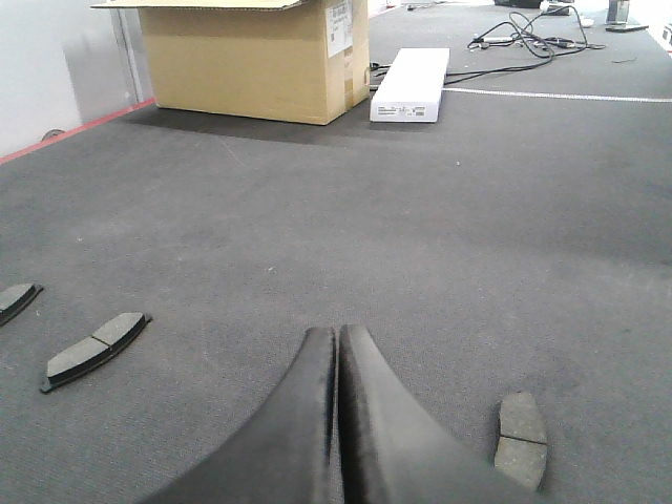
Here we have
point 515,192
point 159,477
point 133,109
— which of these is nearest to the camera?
point 159,477

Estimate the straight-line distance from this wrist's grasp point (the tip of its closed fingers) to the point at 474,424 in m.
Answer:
0.32

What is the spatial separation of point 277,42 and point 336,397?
3.310 feet

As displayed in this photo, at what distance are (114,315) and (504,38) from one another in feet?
5.59

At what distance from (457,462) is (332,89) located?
41.08 inches

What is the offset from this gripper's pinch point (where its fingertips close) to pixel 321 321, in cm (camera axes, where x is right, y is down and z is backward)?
(-1.6, 5.5, -39.9)

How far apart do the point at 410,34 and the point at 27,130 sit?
1.55 metres

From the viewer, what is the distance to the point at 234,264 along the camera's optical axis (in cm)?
61.9

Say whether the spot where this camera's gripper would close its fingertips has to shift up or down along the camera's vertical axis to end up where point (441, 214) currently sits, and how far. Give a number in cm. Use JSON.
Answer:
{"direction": "up", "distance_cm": 6.0}

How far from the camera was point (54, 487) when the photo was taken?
37.4 cm

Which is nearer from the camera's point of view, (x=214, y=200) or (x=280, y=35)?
(x=214, y=200)

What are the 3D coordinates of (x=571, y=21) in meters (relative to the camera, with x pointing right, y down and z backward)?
(0.970, -0.895, -2.177)

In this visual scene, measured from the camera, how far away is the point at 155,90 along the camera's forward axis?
1.21 meters

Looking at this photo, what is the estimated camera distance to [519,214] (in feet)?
2.31

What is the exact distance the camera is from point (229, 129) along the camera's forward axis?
3.545 ft

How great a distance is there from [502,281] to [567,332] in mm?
94

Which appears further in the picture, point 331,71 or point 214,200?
point 331,71

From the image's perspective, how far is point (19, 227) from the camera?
72.7cm

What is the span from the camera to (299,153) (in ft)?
3.08

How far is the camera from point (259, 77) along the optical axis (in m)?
1.08

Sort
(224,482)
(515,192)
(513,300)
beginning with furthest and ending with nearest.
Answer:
(515,192), (513,300), (224,482)

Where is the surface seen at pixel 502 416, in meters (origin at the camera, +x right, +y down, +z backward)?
(0.124, 0.135, -0.394)

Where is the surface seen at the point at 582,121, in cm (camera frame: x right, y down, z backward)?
(48.3, -22.9, -103.6)

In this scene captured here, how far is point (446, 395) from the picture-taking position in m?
0.43

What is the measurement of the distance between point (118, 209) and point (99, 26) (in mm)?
653

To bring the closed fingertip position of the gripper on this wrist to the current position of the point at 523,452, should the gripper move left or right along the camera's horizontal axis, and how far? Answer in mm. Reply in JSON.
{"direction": "right", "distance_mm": 129}
